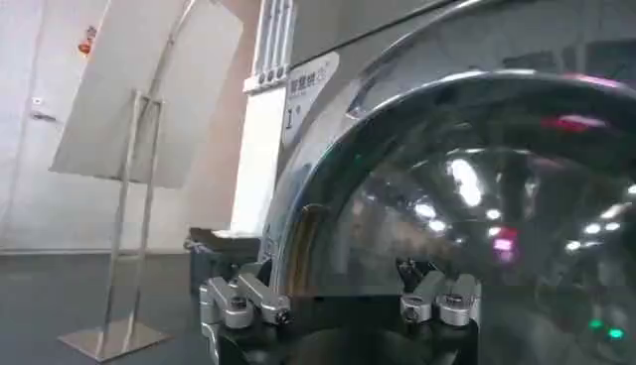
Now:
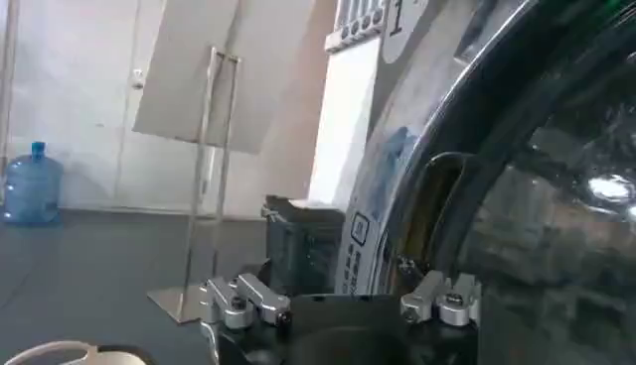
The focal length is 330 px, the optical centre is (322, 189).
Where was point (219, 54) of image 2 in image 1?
[144, 98]
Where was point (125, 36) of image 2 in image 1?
[23, 63]
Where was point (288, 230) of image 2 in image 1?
[213, 260]
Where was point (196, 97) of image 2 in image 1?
[119, 137]
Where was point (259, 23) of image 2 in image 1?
[182, 71]
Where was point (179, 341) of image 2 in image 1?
out of view
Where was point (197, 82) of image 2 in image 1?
[121, 124]
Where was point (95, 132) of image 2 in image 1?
out of view
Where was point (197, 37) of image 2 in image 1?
[121, 82]
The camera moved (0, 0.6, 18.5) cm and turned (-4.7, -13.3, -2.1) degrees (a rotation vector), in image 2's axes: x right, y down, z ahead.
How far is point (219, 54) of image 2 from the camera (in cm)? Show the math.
In image 1: (144, 98)
Lens distortion: small
Without the rotation = (144, 98) rotated by (4.7, 13.3, 2.1) degrees = (234, 73)
Parallax in y = 73 − 54 = 19 px
Pixels from centre = 73 − 189 = -116 px
Depth = (focal length × move down − pixels from centre × move ahead) / parallax = (330 × 0.6 − (-116) × 18.5) / 19 = (198 − (-2146)) / 19 = 2344 / 19 = 123.4 cm
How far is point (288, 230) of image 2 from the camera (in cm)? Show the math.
In image 1: (213, 260)
Lens distortion: small
Without the rotation = (213, 260) rotated by (4.7, 13.3, 2.1) degrees = (292, 227)
Parallax in x = 292 − 288 = 4 px, too small to triangulate
Depth ≈ 152.6 cm
